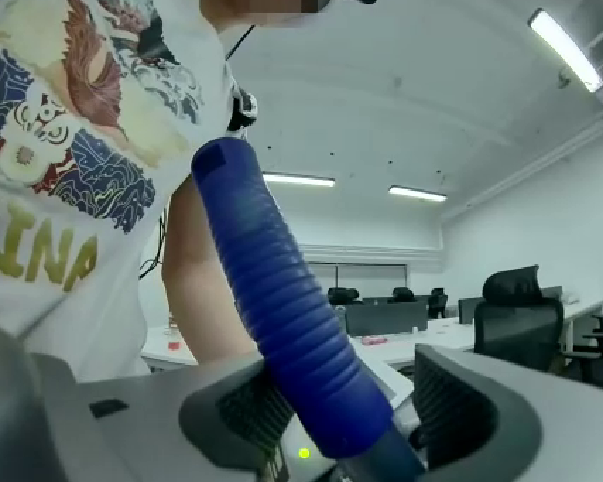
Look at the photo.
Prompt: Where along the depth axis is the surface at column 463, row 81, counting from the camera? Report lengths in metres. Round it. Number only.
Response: 1.8

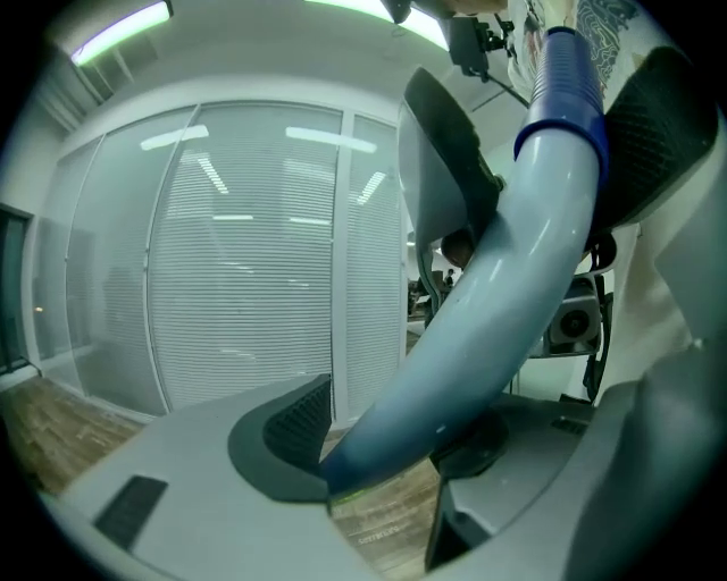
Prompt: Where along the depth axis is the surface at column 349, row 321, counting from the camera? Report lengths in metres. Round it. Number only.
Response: 1.1

